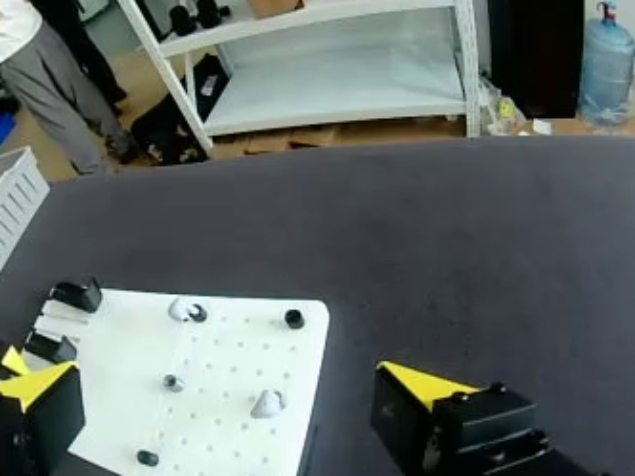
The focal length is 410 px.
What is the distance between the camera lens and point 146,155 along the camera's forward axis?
1.867m

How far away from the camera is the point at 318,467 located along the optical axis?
0.740 ft

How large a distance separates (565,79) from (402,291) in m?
1.430

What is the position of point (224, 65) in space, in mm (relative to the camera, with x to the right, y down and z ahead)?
(-448, -884, 1901)

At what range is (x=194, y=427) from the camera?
251 mm

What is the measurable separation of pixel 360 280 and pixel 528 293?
13.1 centimetres

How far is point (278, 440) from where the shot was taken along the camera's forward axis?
0.774 ft

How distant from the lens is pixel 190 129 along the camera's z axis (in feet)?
5.500

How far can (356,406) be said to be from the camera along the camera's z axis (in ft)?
0.812

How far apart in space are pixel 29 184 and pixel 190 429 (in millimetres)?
459

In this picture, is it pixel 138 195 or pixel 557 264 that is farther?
pixel 138 195

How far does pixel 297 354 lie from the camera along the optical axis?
274mm

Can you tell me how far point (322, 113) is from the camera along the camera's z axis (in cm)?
151.3

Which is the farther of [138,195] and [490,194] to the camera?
[138,195]

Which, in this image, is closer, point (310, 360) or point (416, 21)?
point (310, 360)

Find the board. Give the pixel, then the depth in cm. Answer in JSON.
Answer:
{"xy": [228, 360], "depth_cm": 28.1}

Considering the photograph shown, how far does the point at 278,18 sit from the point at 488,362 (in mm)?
1253

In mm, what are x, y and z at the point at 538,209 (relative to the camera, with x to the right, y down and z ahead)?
(190, -23, 308)
